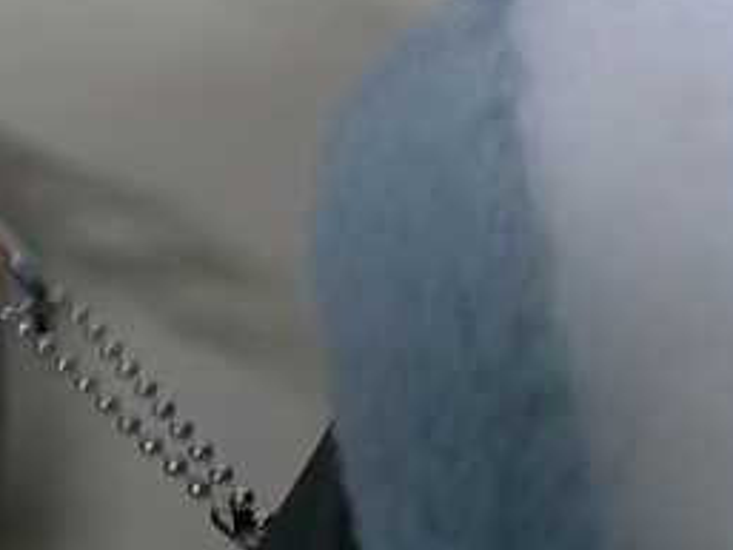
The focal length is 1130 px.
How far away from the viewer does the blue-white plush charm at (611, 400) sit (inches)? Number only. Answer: 2.3
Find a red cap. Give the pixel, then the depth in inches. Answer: Not in frame.
